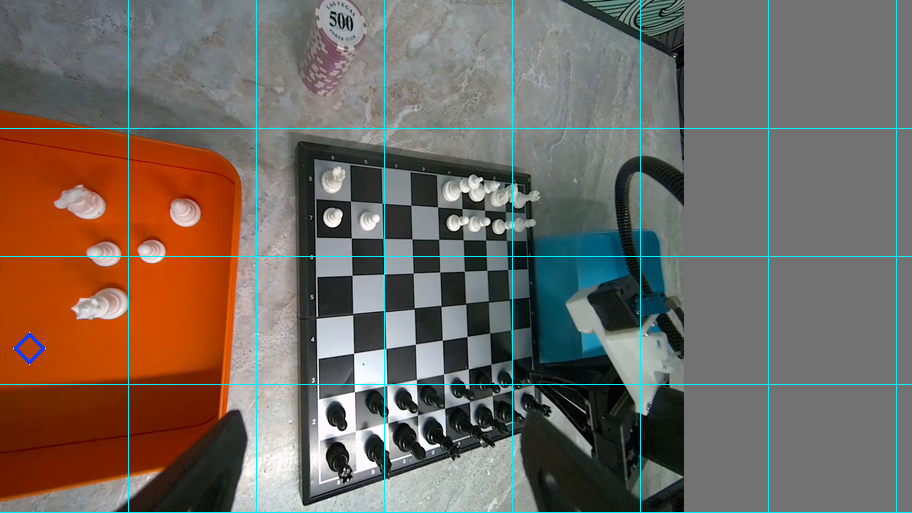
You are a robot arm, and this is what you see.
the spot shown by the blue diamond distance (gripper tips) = 10 inches
